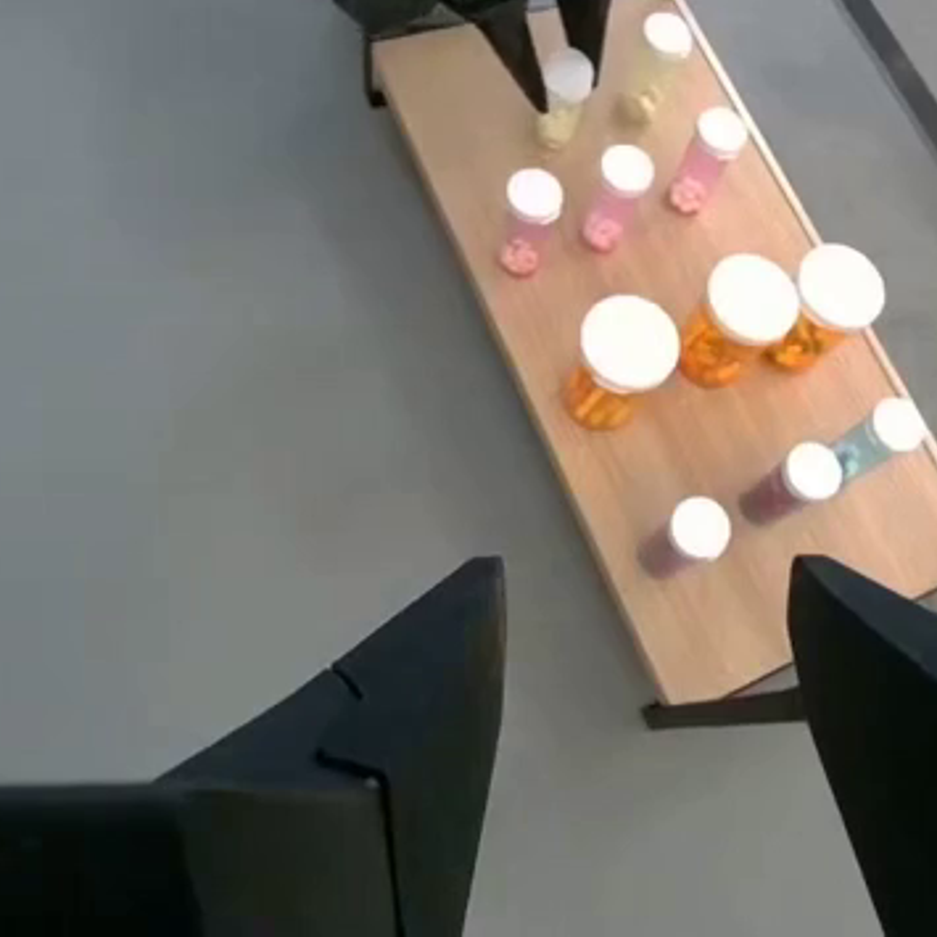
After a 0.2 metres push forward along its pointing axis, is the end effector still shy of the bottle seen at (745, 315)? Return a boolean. True
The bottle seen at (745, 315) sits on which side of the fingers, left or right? Right.
